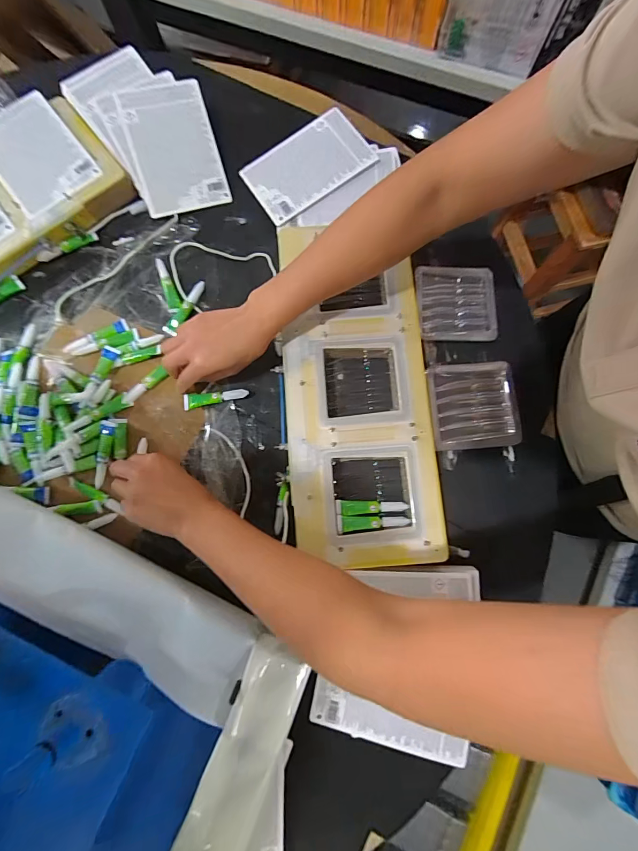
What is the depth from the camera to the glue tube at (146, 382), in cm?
47.5
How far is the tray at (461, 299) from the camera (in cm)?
50.1
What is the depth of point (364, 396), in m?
0.45
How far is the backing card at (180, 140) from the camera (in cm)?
52.7
